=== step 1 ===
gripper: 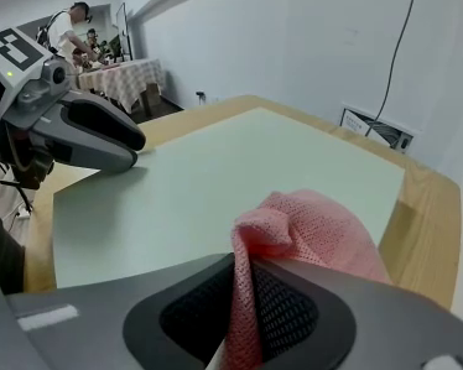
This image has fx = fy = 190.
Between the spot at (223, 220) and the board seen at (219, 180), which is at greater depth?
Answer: the board seen at (219, 180)
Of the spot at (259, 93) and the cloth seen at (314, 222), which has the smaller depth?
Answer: the cloth seen at (314, 222)
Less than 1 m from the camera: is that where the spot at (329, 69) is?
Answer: yep
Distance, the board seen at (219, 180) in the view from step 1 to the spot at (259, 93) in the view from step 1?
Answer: 1.126 m
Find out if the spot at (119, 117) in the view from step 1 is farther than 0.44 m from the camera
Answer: nope
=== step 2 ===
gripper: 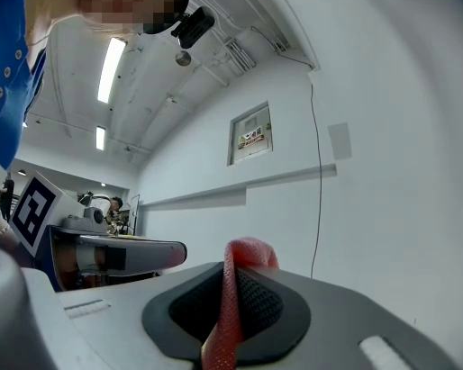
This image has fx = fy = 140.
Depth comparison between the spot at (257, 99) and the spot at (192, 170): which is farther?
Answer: the spot at (192, 170)
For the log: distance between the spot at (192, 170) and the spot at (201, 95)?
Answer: 1.308 m
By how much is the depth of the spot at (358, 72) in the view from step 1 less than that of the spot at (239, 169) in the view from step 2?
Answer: 0.629 m
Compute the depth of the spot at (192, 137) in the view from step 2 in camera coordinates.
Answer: 1.963 m
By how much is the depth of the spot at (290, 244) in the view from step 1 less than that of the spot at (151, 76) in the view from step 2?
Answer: 1.582 m
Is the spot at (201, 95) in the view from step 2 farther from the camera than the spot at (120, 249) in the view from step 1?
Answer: yep
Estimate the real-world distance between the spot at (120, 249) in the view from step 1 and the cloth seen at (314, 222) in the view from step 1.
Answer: 0.137 m
